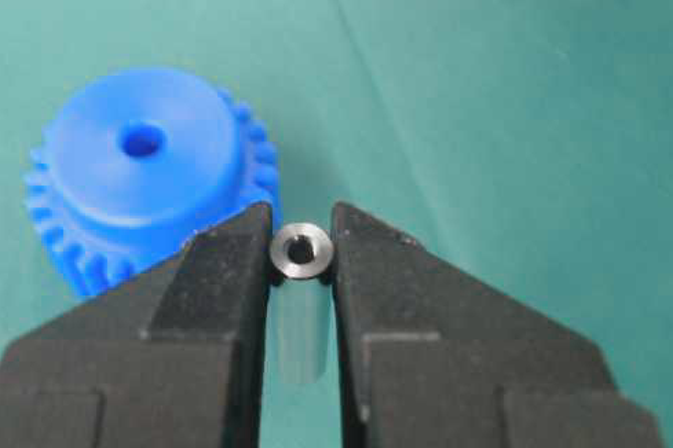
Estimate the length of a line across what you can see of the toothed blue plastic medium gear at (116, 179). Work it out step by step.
Real size ≈ 7.7 cm
Edge pixels: (31, 213), (262, 124)
Apparent size = √((262 - 31)² + (213 - 124)²) = 248 px
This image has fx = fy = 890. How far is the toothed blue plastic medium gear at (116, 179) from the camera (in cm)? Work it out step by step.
Distance = focal length × real size / apparent size = 890 × 7.7 / 248 = 27.6 cm
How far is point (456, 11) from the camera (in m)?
0.356
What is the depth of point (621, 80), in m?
0.334
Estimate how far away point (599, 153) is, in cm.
31.5
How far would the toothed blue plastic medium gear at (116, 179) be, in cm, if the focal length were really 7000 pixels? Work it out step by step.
Distance = focal length × real size / apparent size = 7000 × 7.7 / 248 = 217.3 cm
